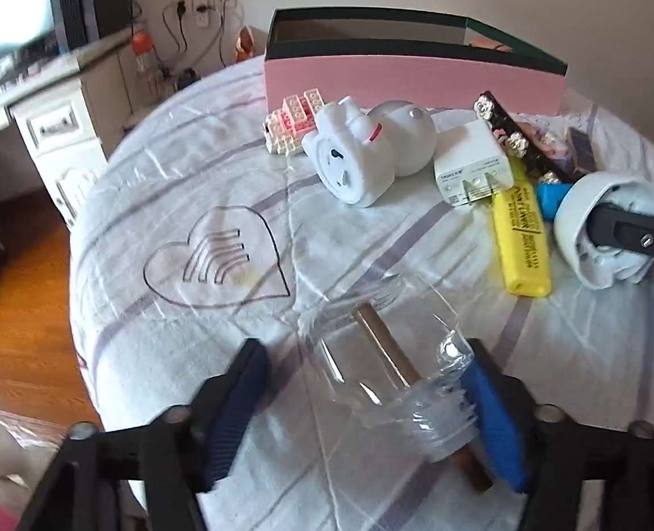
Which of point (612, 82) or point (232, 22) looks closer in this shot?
point (232, 22)

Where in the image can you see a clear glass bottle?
[397,357]

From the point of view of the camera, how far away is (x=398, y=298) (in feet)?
0.433

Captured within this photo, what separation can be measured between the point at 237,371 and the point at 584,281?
5.68 inches

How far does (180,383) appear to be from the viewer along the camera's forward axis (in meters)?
0.112

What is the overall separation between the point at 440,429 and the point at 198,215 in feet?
0.474

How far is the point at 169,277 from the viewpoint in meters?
0.142

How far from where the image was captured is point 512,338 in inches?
4.59

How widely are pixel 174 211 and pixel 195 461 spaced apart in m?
0.137

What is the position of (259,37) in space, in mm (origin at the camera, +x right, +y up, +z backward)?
(-278, 856, -1108)

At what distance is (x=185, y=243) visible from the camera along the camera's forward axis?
156mm

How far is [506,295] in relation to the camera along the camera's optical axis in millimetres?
130

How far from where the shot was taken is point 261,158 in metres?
0.205

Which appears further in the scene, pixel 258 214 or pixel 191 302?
pixel 258 214

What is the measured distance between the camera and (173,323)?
0.128 metres

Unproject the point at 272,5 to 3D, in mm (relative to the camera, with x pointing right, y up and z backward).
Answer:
(-227, 950, -1017)

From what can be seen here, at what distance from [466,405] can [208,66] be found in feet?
4.680

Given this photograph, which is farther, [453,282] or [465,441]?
[453,282]
